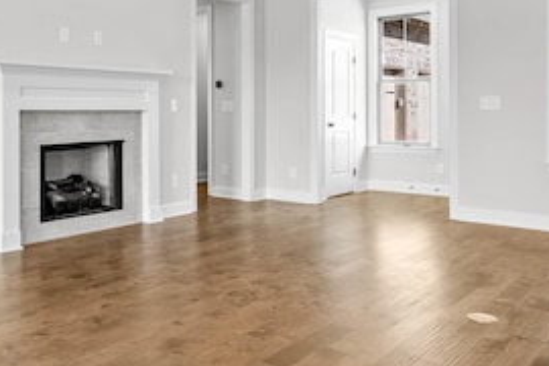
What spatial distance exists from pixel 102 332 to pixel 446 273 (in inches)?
95.9

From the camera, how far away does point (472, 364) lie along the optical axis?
3046 millimetres

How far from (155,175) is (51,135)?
123 cm

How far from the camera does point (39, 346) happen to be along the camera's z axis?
3.08 metres

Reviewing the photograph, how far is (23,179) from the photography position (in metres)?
5.10

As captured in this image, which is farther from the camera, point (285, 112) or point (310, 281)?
point (285, 112)

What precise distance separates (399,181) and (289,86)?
7.07 ft

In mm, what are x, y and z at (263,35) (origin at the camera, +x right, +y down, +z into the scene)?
(-151, -1852, 7609)

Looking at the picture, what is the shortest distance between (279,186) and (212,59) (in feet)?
5.99

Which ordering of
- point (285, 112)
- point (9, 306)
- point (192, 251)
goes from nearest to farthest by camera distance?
1. point (9, 306)
2. point (192, 251)
3. point (285, 112)

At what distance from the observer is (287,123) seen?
297 inches

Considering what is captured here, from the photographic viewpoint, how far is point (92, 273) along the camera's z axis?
4.37 m

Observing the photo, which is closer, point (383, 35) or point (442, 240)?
point (442, 240)

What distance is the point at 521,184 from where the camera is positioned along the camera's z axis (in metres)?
6.23

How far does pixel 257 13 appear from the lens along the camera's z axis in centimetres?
747

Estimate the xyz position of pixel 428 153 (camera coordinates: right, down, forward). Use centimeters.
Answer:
(196, -43, 835)

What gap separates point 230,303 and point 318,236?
2.04m

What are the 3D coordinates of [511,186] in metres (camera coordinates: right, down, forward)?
(2.24, -0.01, 6.28)

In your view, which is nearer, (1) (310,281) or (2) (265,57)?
(1) (310,281)

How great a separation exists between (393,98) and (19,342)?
6706 mm

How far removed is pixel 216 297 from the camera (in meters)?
3.90

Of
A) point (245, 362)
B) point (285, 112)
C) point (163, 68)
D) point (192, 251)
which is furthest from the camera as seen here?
point (285, 112)

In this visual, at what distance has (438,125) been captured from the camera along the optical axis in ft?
27.4
